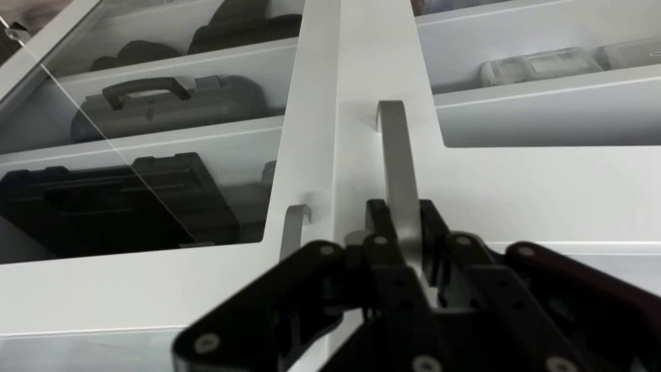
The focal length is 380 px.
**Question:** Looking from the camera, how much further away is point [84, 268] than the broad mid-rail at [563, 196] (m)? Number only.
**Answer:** 0.126

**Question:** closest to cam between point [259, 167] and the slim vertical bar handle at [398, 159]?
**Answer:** slim vertical bar handle at [398, 159]

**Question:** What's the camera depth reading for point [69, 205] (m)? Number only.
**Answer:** 0.531

